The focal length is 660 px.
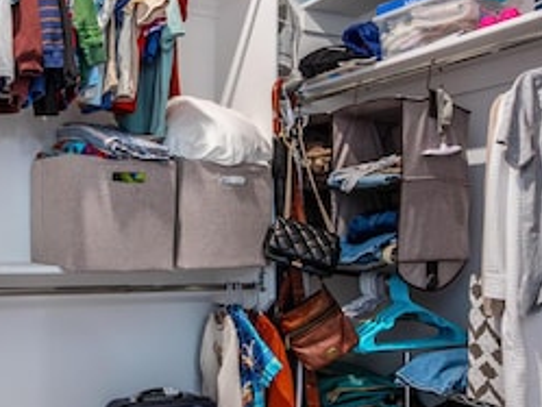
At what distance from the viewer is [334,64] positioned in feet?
8.07

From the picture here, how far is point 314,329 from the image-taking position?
223 centimetres

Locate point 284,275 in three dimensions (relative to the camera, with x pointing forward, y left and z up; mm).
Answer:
(2450, -33, -264)

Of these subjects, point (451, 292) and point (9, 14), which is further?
point (451, 292)

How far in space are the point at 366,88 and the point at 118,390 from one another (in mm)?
1472

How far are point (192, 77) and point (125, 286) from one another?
2.71 ft

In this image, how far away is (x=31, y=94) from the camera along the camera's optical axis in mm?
1687

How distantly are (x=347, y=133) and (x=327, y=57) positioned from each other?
1.16ft

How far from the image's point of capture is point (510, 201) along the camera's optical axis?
5.64ft

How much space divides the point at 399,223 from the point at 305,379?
0.62 m

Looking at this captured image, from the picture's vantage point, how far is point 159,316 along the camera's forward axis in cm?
230

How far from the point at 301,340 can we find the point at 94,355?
2.28 feet

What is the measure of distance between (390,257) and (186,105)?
2.60 ft

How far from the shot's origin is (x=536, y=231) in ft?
5.63

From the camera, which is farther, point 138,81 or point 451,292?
point 451,292

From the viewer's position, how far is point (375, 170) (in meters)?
2.17

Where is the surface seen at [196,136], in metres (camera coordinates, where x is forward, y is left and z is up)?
(1.96, 0.23, 0.20)

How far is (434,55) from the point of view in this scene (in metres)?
2.19

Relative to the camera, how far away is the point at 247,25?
232cm

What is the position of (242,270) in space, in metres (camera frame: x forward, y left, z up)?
(2.39, 0.11, -0.24)

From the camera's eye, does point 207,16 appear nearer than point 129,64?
No
